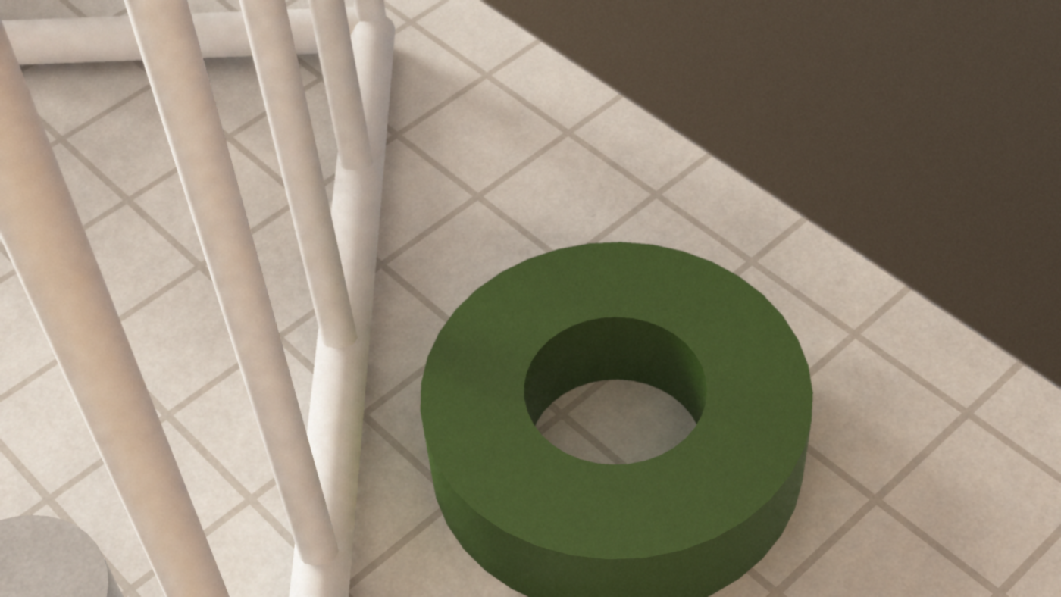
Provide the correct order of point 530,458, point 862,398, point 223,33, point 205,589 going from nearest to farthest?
point 205,589 < point 530,458 < point 862,398 < point 223,33

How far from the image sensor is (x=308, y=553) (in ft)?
0.862

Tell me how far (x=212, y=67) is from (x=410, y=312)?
0.089m

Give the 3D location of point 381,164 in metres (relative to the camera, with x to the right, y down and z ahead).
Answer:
(-0.031, -0.028, 0.331)

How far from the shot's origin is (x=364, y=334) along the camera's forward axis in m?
0.300

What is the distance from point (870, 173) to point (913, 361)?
456 mm

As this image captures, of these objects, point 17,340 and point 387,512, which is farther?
point 17,340

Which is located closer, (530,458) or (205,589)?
(205,589)

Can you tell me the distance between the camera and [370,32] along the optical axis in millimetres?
352

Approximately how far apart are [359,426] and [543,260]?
0.151 feet

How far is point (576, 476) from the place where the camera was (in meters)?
0.266

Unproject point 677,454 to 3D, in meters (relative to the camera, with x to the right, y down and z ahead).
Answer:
(0.025, 0.026, 0.268)

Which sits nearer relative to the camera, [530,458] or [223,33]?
[530,458]

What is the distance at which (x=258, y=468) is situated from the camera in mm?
293

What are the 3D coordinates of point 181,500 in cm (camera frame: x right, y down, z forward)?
(-3.7, 2.2, 16.9)

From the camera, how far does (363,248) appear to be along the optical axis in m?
0.312

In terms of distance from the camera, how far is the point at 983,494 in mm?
282

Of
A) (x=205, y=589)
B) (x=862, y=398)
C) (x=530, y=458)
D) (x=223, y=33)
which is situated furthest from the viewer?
(x=223, y=33)

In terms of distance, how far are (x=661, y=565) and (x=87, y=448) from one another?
0.370 ft

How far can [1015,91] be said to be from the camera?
0.643 meters

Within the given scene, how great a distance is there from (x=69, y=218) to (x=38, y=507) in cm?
16.9

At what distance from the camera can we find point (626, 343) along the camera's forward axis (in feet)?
0.961

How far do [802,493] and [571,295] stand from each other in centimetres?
5.5
